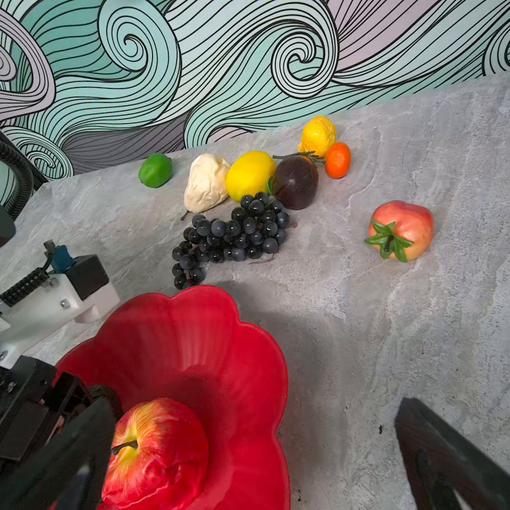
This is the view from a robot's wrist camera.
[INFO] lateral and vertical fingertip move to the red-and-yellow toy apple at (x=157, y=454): Left by 6.5 cm, then down by 11.7 cm.
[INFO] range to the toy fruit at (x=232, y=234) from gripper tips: 25.0 cm.
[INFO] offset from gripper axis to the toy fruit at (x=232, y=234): Left by 2.3 cm, then down by 4.4 cm.
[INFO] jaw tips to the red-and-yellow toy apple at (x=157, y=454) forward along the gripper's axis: 5.5 cm.
